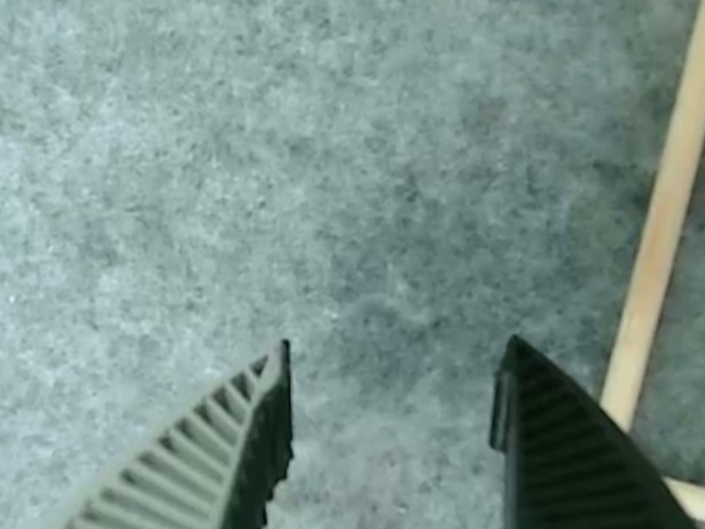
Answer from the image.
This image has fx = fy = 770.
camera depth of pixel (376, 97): 12cm
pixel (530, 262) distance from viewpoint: 12cm
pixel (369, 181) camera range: 12cm
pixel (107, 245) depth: 13cm
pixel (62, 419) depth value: 13cm
